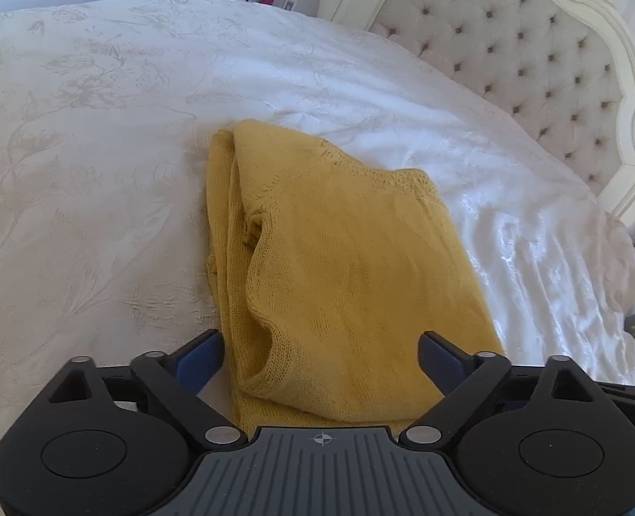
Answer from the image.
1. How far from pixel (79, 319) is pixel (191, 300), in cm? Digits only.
6.0
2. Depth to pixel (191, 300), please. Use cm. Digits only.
16.7
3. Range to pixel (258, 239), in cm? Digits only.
17.4
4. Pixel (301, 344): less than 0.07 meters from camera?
no
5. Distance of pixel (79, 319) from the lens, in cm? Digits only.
13.0
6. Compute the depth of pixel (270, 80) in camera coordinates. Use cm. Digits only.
41.1
